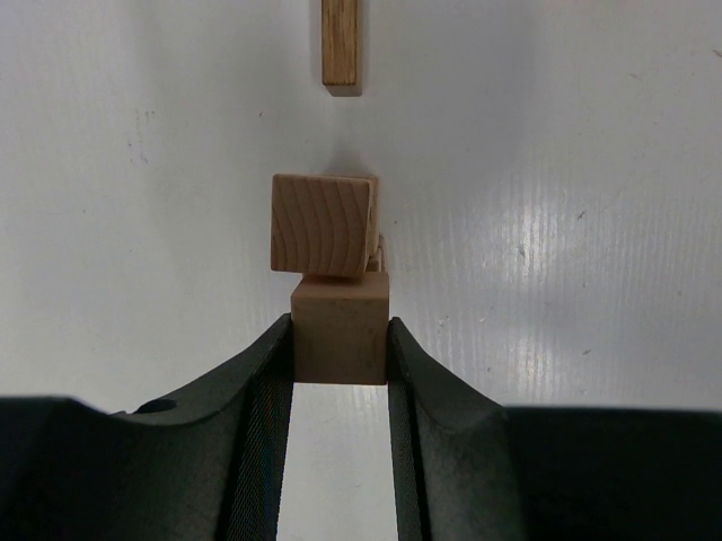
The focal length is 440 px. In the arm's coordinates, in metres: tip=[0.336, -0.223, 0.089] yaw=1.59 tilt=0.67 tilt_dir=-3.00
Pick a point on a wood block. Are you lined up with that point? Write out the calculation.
Wood block: pixel (340, 316)
Spot straight below the gripper: (341, 325)
Offset right in the image ≈ 0.002 m
Offset up in the image ≈ 0.009 m
Image right, in the arm's axes = (cos(yaw), sin(yaw)) = (cos(1.59), sin(1.59)) = (-0.019, 1.000)
Image up, in the arm's axes = (-sin(yaw), cos(yaw)) = (-1.000, -0.019)
Move = offset right * image right + offset up * image up = 0.002 * (-0.019, 1.000) + 0.009 * (-1.000, -0.019) = (-0.009, 0.002) m
New position = tip + move = (0.336, -0.223) + (-0.009, 0.002) = (0.327, -0.221) m
Length of the move = sqrt((-0.009)^2 + 0.002^2) = 0.009 m
Lined up (within 0.02 m)? 0.009 < 0.02, so yes
